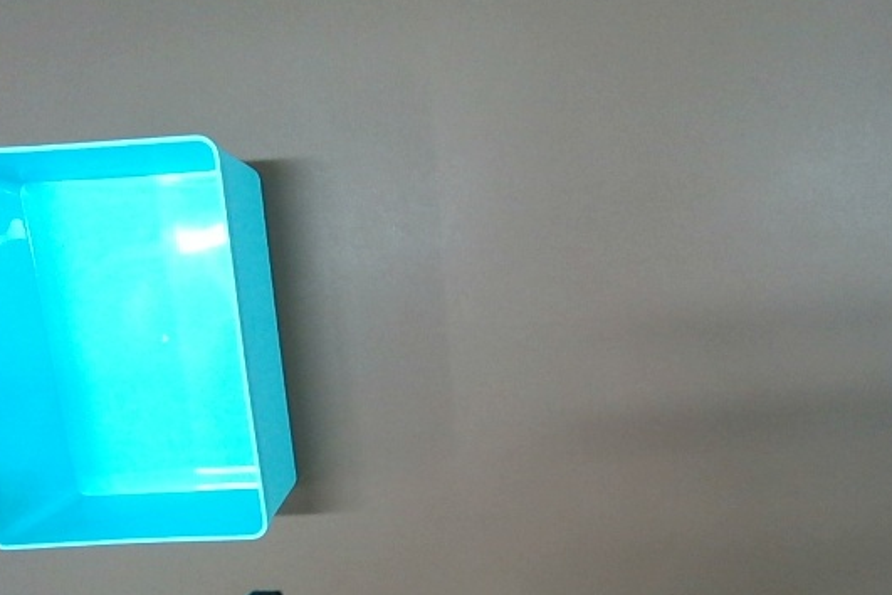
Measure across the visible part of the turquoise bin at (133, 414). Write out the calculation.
Real size ≈ 32.6 cm
Edges: (121, 142), (137, 542)
Size in pixels = sqrt((137 - 121)^2 + (542 - 142)^2) = 400 px
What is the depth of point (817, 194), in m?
0.577
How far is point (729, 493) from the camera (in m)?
0.631
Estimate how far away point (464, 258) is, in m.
0.593
